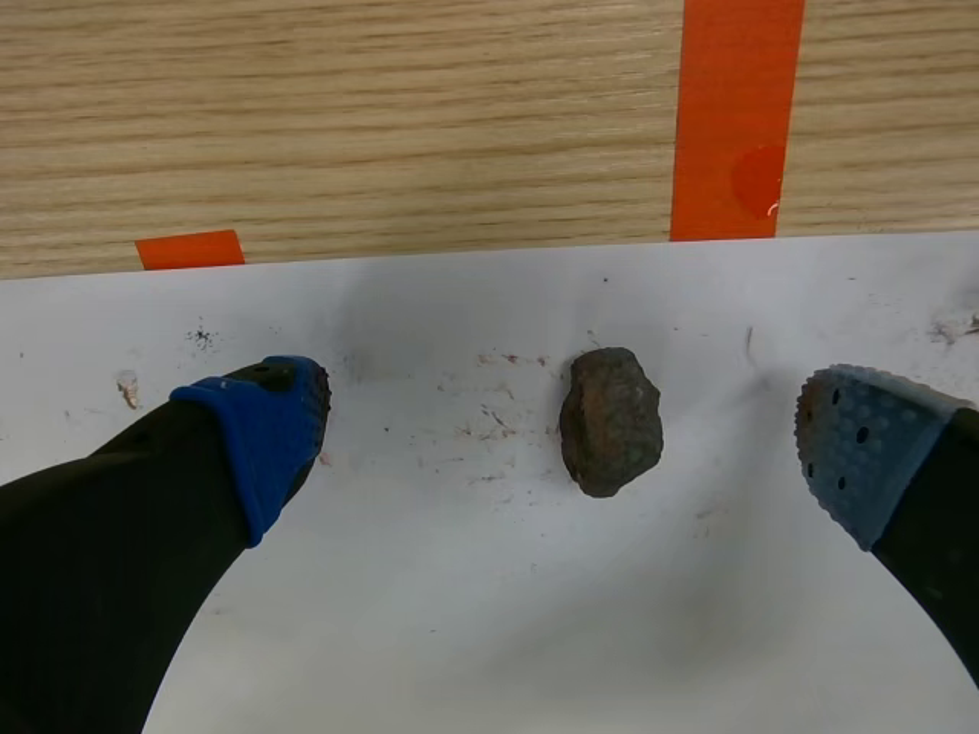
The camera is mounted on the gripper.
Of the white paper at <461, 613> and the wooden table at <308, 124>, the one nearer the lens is the wooden table.
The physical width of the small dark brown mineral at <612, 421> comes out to two centimetres.
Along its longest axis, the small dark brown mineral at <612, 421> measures three centimetres.
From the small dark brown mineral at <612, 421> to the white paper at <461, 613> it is seven centimetres.
